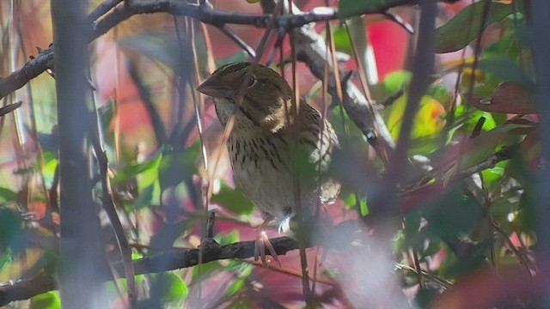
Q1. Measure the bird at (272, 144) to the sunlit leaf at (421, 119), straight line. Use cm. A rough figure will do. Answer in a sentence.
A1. The actual distance between the bird at (272, 144) and the sunlit leaf at (421, 119) is close to 12 cm.

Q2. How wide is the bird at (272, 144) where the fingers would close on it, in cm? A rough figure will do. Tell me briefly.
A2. For the bird at (272, 144), the width is 6 cm.

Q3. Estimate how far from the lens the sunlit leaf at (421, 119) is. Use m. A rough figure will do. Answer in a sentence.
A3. The z-distance from the camera to the sunlit leaf at (421, 119) is 0.62 m.

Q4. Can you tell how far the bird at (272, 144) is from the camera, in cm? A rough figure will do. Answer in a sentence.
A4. From where the picture was taken, the bird at (272, 144) is about 71 cm away.

